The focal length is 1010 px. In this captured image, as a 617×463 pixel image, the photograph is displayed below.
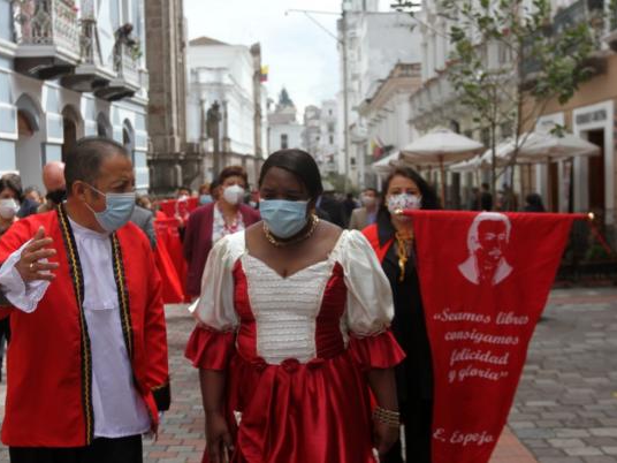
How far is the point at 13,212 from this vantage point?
677cm

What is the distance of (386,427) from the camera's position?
11.8 feet

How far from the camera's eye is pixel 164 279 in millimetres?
5318

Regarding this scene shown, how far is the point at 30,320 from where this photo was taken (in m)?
3.52

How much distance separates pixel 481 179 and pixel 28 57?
14.3m

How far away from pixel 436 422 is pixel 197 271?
3993 mm

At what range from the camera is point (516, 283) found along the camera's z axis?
16.3 feet

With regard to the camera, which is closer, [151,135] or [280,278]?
[280,278]

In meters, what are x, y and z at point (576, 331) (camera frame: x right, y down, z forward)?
(2.94, 1.09, 11.25)

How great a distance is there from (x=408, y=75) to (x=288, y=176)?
46175 millimetres

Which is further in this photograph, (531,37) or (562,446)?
(531,37)

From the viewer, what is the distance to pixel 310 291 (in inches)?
137

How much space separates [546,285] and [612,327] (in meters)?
6.97

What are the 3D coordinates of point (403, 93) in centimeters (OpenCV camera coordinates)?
(466, -676, 5002)

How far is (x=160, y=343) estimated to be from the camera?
149 inches

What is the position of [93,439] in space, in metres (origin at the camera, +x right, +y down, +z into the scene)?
(-0.76, 0.74, 3.59)

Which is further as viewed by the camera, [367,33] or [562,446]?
[367,33]

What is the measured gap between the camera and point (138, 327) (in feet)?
12.0

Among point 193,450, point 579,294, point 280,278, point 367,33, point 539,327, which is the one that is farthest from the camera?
point 367,33

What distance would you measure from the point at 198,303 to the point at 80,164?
0.67 m

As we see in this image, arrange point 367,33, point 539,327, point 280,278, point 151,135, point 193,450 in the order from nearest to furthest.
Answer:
point 280,278, point 193,450, point 539,327, point 151,135, point 367,33

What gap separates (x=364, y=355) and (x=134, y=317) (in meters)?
0.84

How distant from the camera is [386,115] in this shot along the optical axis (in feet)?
187
